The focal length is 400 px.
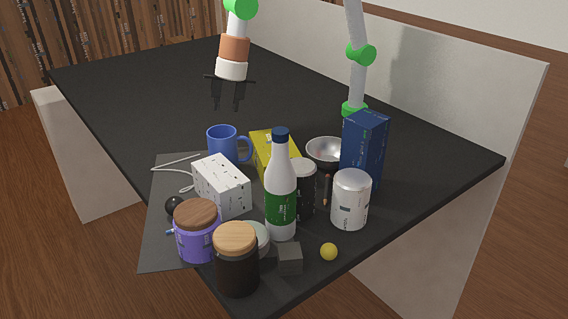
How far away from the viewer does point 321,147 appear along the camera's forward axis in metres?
1.038

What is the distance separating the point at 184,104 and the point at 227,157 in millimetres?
437

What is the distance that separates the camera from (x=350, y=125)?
32.23 inches

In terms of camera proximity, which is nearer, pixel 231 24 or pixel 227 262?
pixel 227 262

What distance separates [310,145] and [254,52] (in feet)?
2.663

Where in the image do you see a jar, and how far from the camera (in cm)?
[196, 229], 68.9 cm

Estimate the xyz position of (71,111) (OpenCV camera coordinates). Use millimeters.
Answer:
(-934, -213, 1775)

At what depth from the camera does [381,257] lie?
1.592 metres

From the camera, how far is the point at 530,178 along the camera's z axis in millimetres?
2396

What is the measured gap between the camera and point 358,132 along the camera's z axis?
810 millimetres

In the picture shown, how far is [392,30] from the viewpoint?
1.183 metres

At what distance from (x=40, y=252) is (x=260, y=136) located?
1507 millimetres

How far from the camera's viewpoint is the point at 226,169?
0.851m

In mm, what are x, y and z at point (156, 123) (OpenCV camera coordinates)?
(-373, -107, 1185)

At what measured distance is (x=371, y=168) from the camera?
2.815 ft

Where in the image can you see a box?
[365,143]

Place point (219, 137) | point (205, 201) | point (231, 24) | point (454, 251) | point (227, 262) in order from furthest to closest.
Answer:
point (454, 251)
point (219, 137)
point (231, 24)
point (205, 201)
point (227, 262)

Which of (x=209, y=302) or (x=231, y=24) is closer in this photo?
(x=231, y=24)

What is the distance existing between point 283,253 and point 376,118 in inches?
13.08

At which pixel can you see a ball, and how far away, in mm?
(328, 251), 730 mm
